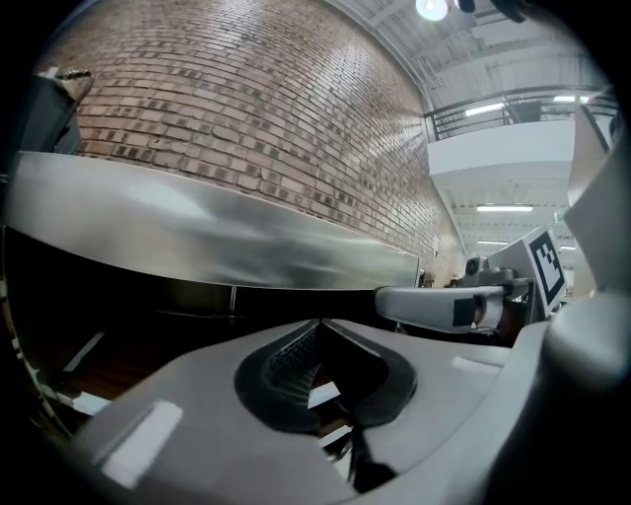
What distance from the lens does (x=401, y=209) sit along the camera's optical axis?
128.4 cm

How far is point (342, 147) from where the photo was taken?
83.2 cm

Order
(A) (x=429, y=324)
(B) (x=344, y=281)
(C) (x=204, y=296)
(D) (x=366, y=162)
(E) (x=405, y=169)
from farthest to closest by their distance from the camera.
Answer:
(E) (x=405, y=169) → (D) (x=366, y=162) → (C) (x=204, y=296) → (B) (x=344, y=281) → (A) (x=429, y=324)

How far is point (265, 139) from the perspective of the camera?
0.577 metres

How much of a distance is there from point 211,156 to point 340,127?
0.801 m

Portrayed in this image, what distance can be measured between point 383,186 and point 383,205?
0.512ft

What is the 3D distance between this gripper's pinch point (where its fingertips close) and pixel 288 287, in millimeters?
53

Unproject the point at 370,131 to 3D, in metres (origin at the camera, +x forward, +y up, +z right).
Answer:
(0.983, 0.959, 0.432)

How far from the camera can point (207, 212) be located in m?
0.100

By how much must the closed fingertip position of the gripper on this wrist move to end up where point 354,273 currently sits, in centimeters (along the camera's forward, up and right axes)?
(8.9, 2.0, 4.4)

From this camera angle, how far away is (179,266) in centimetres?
9.1

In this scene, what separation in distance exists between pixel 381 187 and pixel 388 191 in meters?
0.125

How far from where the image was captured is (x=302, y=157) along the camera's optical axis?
68.8 centimetres

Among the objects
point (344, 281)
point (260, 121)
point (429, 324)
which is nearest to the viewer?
point (429, 324)

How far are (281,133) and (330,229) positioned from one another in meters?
0.731

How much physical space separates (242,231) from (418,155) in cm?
240.0

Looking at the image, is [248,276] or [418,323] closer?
[418,323]

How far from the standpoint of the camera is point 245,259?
0.395 feet

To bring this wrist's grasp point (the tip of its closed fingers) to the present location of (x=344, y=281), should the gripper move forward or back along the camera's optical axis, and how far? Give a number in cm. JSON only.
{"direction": "forward", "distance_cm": 7.9}

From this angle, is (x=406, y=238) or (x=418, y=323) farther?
(x=406, y=238)

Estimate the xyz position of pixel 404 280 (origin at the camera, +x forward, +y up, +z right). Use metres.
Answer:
(0.303, -0.070, 0.197)

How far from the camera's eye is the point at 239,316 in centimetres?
49.9

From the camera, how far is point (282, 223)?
0.448 feet

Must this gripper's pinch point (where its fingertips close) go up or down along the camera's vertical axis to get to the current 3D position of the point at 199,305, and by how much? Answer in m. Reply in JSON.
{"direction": "down", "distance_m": 0.140}

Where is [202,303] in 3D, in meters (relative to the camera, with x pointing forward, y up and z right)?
(0.426, -0.187, -0.397)

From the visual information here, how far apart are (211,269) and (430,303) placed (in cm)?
16.6

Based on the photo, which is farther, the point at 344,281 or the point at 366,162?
the point at 366,162
